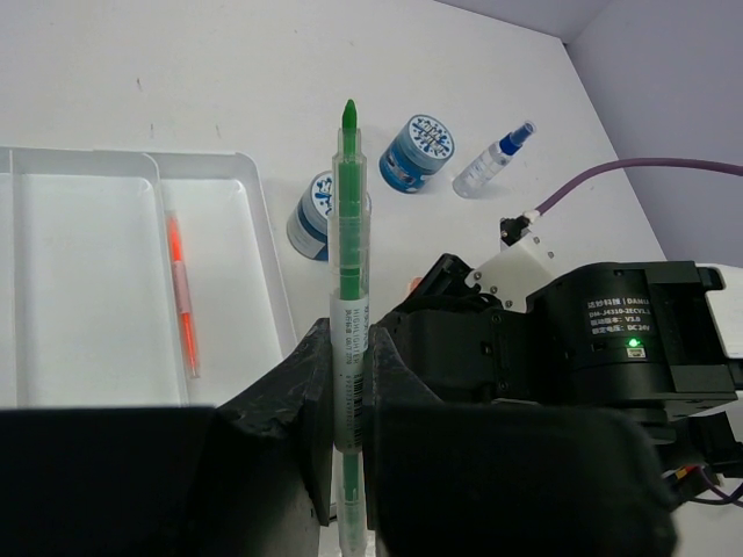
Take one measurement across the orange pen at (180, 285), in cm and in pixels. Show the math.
Actual span ≈ 14.8 cm
Edges: (172, 215), (192, 377)
Span in pixels = √((192 − 172)² + (377 − 215)²) = 163 px
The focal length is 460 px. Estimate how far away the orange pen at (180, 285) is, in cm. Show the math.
Distance from the camera = focal length × actual span ÷ span in pixels = 460 × 14.8 ÷ 163 = 41.8 cm
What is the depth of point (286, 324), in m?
0.413
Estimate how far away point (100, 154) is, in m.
0.378
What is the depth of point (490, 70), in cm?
75.9
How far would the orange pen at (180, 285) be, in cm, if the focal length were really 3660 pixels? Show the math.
Distance from the camera = focal length × actual span ÷ span in pixels = 3660 × 14.8 ÷ 163 = 332.3 cm
